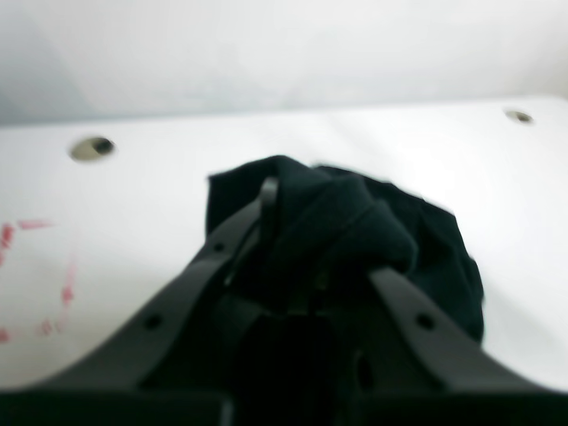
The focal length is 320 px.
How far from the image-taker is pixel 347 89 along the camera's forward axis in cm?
60.8

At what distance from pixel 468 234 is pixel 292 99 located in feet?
1.253

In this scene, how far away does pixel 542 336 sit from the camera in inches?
13.04

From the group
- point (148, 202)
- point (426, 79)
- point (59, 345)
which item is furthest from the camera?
point (426, 79)

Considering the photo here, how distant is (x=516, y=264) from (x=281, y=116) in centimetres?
42.5

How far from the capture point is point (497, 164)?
1.674ft

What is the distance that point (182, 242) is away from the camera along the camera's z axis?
0.399 meters

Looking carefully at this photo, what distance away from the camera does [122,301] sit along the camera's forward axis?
0.346 m

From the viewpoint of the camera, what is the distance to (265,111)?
599 millimetres

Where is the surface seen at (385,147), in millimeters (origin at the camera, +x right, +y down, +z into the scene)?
(170, -109, 532)

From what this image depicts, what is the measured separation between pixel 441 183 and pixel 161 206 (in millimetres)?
405

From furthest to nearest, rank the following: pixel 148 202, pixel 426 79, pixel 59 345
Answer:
1. pixel 426 79
2. pixel 148 202
3. pixel 59 345

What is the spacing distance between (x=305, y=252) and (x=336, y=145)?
1.517 feet

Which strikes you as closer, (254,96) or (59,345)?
(59,345)

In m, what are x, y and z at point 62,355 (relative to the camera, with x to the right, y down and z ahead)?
(-0.210, 0.136, 0.308)

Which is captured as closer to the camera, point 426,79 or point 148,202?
point 148,202

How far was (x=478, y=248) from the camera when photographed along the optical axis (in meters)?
0.402

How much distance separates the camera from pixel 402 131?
1.840 feet

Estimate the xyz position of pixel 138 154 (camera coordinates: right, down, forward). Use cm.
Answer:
(-22.5, -9.0, 50.4)

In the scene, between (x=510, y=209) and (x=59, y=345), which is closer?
(x=59, y=345)

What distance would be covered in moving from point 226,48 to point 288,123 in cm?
15.4

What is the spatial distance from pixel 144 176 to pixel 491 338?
0.483m

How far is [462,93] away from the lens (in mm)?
648
